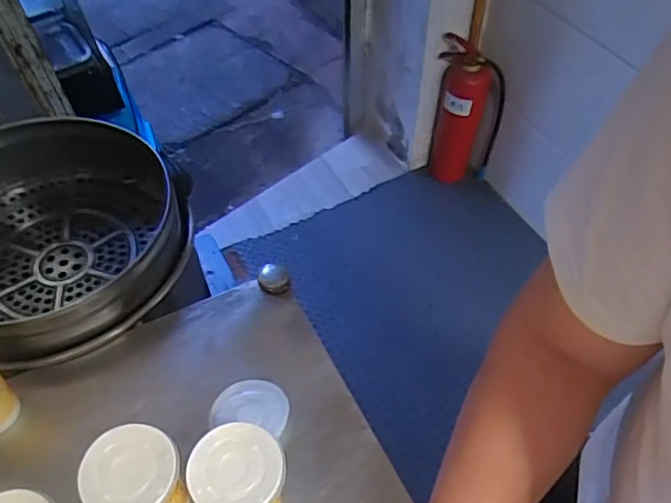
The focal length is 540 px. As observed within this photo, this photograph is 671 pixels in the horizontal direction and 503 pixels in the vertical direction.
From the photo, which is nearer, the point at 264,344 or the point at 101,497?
the point at 101,497

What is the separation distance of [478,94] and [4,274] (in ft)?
4.329

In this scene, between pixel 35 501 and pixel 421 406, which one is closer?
pixel 35 501

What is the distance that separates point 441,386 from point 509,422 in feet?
3.514

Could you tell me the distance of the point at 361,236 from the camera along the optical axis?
1706 millimetres

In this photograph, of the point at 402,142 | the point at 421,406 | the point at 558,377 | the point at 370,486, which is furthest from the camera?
the point at 402,142

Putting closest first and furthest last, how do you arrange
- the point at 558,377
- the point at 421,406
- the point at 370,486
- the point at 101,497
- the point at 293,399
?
1. the point at 558,377
2. the point at 101,497
3. the point at 370,486
4. the point at 293,399
5. the point at 421,406

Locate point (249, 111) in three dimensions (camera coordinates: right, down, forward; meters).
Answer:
(-0.319, -0.511, 2.060)

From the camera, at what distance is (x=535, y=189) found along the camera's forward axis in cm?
186.0

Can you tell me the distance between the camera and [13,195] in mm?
795

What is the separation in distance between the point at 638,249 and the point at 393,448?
1.154 metres

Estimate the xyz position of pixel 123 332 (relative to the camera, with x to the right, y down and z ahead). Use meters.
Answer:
(-0.250, 0.096, 0.627)

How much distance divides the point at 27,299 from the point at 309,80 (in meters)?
1.656

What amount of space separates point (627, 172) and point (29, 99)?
3.904 feet

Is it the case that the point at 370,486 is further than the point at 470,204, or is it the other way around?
the point at 470,204

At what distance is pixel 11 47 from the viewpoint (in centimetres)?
108.5

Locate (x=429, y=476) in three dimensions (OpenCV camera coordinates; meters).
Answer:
(0.236, 0.565, 1.300)

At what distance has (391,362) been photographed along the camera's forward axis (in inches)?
57.23

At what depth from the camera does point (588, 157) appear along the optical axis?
0.305 meters

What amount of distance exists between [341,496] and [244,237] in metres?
1.241

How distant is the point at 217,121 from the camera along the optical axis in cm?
196.6

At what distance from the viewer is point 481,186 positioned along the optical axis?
1.885 meters

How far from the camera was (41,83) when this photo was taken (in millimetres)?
1146
